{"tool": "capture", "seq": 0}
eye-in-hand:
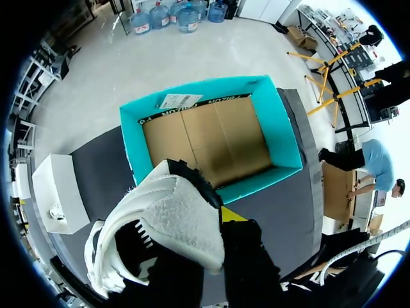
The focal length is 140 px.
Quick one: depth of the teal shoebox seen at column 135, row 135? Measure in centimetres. 31
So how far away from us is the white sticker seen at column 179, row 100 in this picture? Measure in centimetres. 33
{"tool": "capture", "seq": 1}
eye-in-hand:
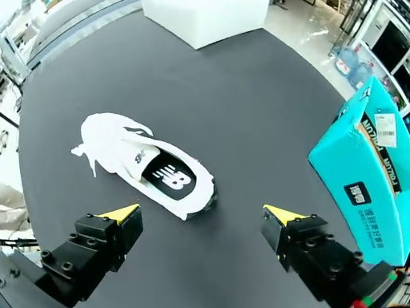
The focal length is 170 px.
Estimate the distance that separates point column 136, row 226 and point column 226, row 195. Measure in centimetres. 21
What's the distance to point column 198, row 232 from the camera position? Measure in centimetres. 27
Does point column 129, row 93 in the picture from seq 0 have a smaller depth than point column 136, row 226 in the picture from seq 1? no
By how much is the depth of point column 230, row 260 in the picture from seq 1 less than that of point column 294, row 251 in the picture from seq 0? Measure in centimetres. 22
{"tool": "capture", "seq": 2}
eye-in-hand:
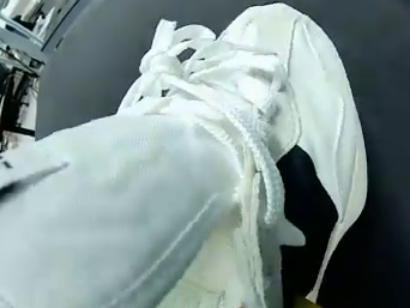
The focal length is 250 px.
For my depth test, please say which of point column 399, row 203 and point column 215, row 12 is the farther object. point column 215, row 12
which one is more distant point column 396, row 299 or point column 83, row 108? point column 83, row 108
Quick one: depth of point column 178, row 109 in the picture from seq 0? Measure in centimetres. 39
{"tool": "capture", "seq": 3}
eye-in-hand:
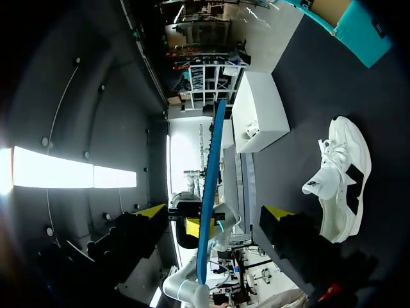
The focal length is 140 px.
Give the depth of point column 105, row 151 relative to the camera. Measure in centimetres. 227
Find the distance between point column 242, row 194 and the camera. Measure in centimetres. 128
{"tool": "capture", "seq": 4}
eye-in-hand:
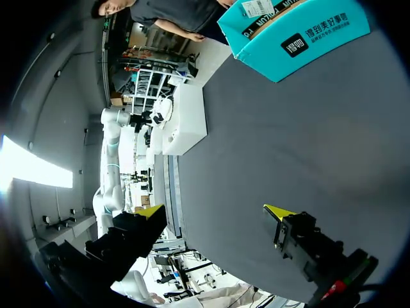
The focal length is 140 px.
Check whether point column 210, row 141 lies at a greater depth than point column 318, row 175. yes
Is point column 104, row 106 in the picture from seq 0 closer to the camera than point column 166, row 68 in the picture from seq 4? yes
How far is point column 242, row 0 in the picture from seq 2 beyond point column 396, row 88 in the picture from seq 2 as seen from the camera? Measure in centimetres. 11
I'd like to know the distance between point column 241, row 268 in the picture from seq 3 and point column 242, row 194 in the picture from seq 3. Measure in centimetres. 116
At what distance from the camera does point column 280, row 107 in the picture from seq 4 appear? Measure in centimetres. 31
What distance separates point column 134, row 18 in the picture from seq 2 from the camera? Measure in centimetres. 41
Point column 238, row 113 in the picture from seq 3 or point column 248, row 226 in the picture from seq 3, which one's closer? point column 238, row 113 in the picture from seq 3
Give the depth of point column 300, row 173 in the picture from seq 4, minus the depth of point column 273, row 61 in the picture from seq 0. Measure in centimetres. -116
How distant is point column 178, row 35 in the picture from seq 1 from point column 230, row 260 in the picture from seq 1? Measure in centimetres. 59
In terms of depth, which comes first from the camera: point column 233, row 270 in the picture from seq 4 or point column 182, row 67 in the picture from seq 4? point column 233, row 270 in the picture from seq 4
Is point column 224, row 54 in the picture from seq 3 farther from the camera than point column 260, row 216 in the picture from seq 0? yes
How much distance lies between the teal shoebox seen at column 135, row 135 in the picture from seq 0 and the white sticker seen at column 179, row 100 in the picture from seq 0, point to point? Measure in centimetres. 15
